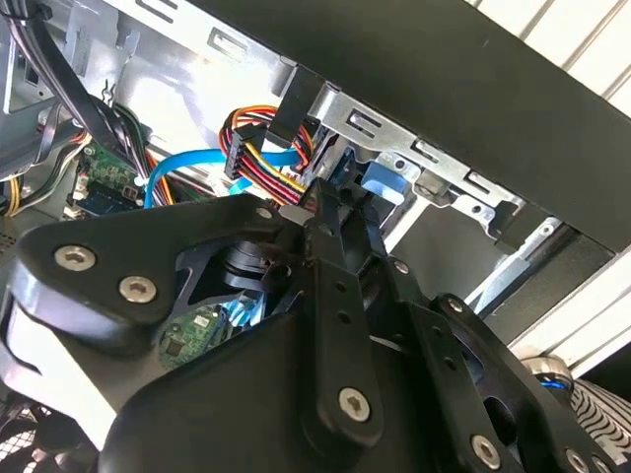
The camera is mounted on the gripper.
The distance between the camera and the surface at 125,326 comes out to 0.066 m.
Seen from the camera, the surface at 602,196 lies at a depth of 0.129 m.
From the surface at 389,142 to the surface at 602,196 it is 0.073 m.
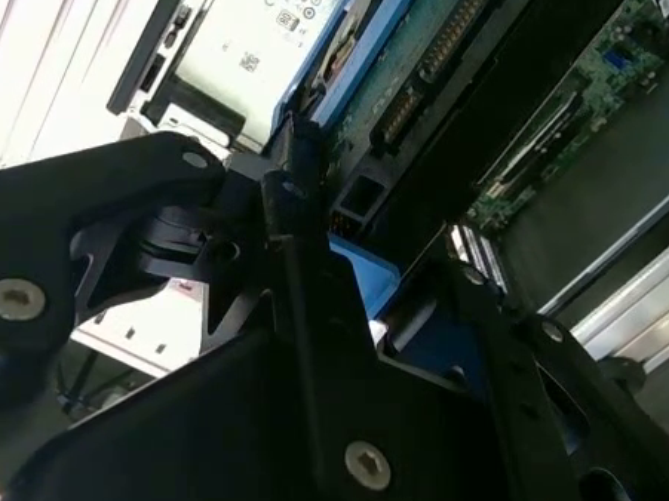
The distance between the camera and the surface at 617,323 comes out to 0.677 m.
Seen from the camera, the surface at 468,392 lies at a depth of 0.099 m.
From the surface at 303,438 to the surface at 617,323 it is 0.690 m.
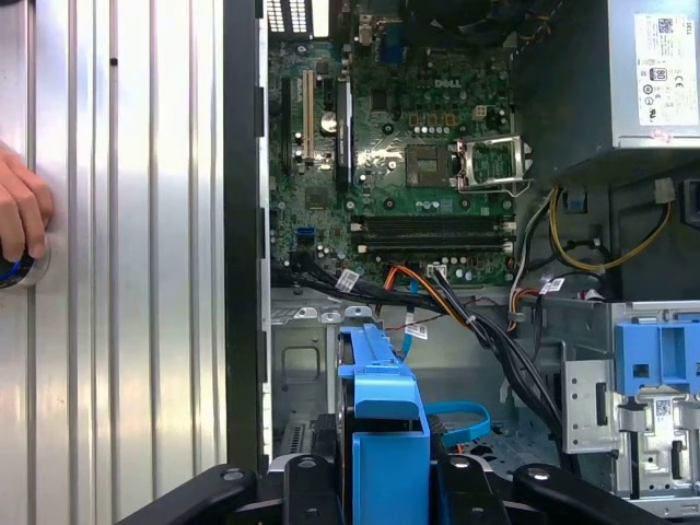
The distance between the camera and the surface at 16,259 comes out to 0.393 m.
Seen from the camera, the surface at 140,164 lies at a depth of 0.433 m.
From the surface at 504,242 to the surface at 410,302 it is 0.123 m.
